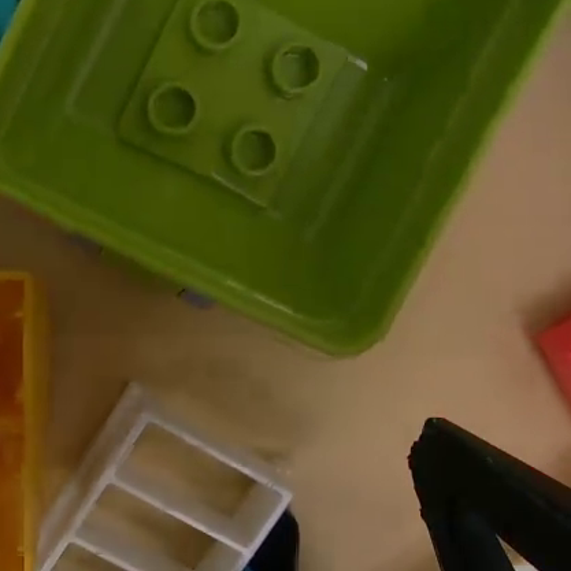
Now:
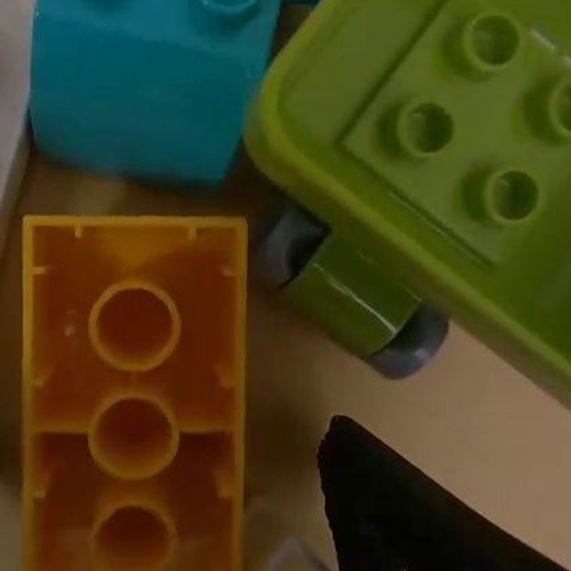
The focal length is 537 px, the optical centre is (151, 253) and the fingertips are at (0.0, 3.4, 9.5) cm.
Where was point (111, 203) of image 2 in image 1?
out of view
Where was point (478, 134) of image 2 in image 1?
[222, 104]
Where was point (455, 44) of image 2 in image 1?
[189, 29]
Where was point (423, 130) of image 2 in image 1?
[176, 109]
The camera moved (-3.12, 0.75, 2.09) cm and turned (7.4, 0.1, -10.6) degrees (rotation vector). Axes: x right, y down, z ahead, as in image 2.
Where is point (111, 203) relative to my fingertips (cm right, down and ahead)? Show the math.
Same point in image 1: out of view, so can't triangulate
Estimated depth ≈ 10.2 cm
Right of the camera = (x − centre x) × depth / focal length = (111 − 151) × 10.2 / 537 = -0.8 cm
Down from the camera = (y − centre y) × depth / focal length = (203 − 253) × 10.2 / 537 = -0.9 cm
From the fingertips = (right, down, depth) − fingertips = (-0.8, -0.9, 10.2) − (0.0, 3.4, 9.5) = (-0.8, -4.3, 0.7) cm
Between the fingers? no
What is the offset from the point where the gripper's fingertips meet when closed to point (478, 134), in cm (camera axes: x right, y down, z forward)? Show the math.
Same point in image 1: (222, 104)
Lens distortion: small
Corrected for the turn = (222, 104) rotated by (-7.4, -0.1, 10.6) degrees = (239, 191)
Disparity in x = 239 − 478 = -239 px
Pixels from centre = 239 − 151 = 88 px
Depth = (focal length × move right − pixels from centre × move ahead) / disparity = (537 × (-3.12) − 88 × 2.09) / (-239) = (-1675.44 − 183.92) / (-239) = -1859.36 / (-239) = 7.8 cm
Right of the camera = (x − centre x) × depth / focal length = (478 − 151) × 7.8 / 537 = 4.7 cm
Down from the camera = (y − centre y) × depth / focal length = (134 − 253) × 7.8 / 537 = -1.7 cm
From the fingertips = (right, down, depth) − fingertips = (4.7, -1.7, 7.8) − (0.0, 3.4, 9.5) = (4.7, -5.1, -1.7) cm
Between the fingers? no
